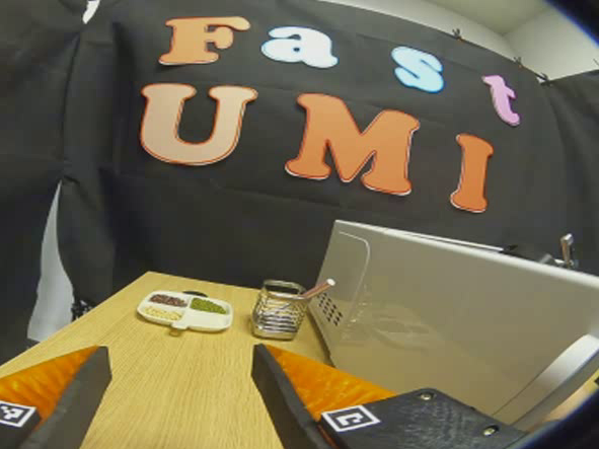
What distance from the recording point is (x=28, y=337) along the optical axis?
2.605 ft

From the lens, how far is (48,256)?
0.818 metres

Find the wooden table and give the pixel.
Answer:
[177,433]

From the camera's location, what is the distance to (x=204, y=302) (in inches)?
22.49

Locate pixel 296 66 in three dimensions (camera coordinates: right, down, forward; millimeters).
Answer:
(29, -526, 872)

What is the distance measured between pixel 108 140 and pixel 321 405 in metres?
1.045

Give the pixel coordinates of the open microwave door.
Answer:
(471,330)

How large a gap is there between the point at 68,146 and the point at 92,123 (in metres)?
0.118

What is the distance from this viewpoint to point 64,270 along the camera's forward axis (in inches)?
32.92

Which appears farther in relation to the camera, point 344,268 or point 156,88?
point 156,88

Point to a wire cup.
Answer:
[281,310]

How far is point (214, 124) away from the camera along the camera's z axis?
83.9 centimetres

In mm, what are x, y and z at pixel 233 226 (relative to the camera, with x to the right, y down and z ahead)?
(-179, 6, 871)

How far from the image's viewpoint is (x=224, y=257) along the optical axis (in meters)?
0.881

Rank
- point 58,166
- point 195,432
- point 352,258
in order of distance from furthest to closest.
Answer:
1. point 58,166
2. point 352,258
3. point 195,432

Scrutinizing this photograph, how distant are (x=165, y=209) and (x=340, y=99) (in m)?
0.622

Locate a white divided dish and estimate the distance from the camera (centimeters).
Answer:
[185,310], 50.3 centimeters

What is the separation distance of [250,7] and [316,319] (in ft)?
3.565

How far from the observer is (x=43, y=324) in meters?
0.830

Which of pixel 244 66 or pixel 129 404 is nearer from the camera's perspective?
pixel 129 404

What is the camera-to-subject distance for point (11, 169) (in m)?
0.582
